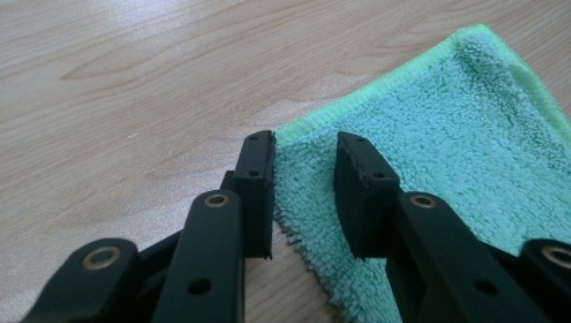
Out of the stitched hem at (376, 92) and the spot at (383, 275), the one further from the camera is the stitched hem at (376, 92).
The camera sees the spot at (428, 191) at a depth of 106 millimeters.
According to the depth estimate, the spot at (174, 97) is 120 millimeters from the camera.
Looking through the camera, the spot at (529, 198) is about 111 millimeters away.
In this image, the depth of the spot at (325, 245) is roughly 94 millimeters.
